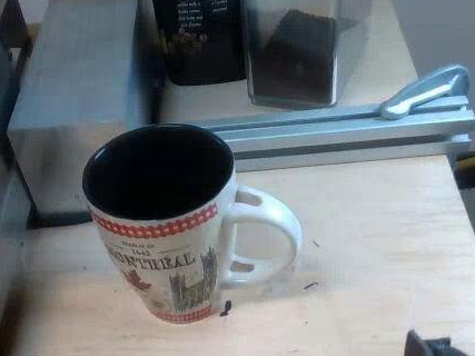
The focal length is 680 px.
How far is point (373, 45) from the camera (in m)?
0.610
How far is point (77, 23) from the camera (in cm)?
53.0
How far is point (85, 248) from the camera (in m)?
0.475
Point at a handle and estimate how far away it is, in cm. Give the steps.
Position in the image: (254, 205)
Edges: (225, 236), (302, 240)
Apparent size = √((302 − 225)² + (240 − 236)²) = 77 px
True size ≈ 4.2 cm
Distance = focal length × true size ÷ apparent size = 680 × 4.2 ÷ 77 = 37.1 cm
